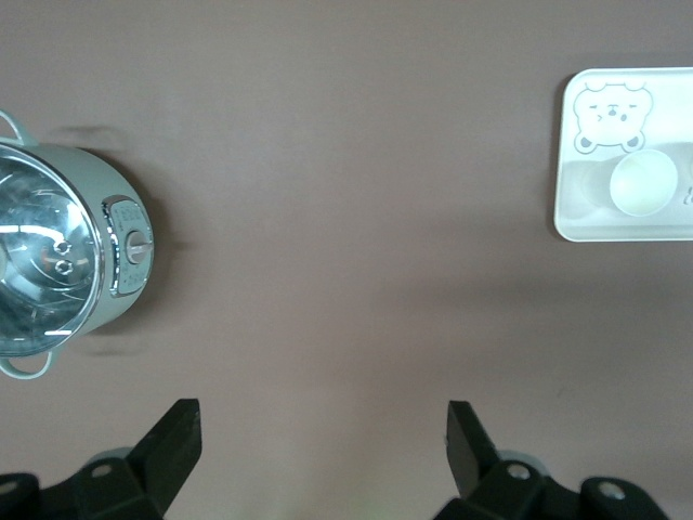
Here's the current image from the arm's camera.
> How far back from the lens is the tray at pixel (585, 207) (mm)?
569 millimetres
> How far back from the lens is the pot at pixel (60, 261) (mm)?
494 millimetres
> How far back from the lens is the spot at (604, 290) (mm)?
594 millimetres
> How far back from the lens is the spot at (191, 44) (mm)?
538 millimetres
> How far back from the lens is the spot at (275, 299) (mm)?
600 millimetres
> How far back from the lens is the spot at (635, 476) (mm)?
648 millimetres
